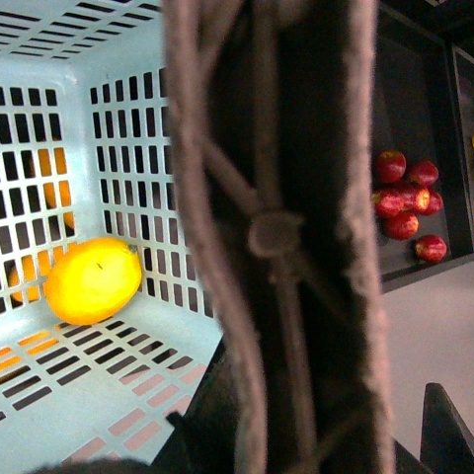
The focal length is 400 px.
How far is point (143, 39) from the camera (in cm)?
25.8
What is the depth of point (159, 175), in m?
0.284
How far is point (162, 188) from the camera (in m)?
0.286
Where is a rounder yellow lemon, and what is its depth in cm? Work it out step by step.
Location: (93, 281)
Edges: (58, 316), (128, 246)
Apparent span = √((128 − 58)² + (316 − 246)²) = 99 px
Actual span ≈ 7.7 cm
Depth = focal length × actual span ÷ apparent span = 400 × 7.7 ÷ 99 = 31.1 cm
